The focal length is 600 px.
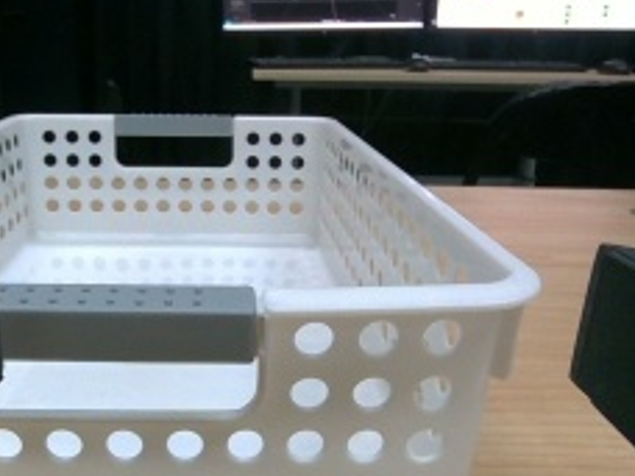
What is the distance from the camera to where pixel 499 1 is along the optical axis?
181.2cm

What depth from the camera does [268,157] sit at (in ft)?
1.32

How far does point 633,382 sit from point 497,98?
7.073 ft

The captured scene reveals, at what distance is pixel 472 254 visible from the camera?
0.600ft

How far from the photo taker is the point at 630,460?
0.738 feet

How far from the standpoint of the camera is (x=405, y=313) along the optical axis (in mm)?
139

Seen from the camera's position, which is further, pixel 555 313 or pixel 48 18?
pixel 48 18

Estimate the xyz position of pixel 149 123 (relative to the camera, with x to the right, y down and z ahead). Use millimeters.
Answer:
(-112, -76, 387)

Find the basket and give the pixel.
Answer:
[413, 282]

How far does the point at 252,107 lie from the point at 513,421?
2.02 metres

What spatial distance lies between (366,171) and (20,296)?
194 mm

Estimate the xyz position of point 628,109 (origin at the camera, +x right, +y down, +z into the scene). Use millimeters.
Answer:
(457, -193, 974)

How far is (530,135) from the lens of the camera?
0.99m

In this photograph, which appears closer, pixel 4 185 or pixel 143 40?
pixel 4 185

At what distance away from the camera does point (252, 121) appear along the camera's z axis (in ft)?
1.30

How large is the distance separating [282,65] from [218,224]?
50.35 inches

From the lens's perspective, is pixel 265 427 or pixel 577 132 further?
pixel 577 132

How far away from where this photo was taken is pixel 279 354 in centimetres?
14.3
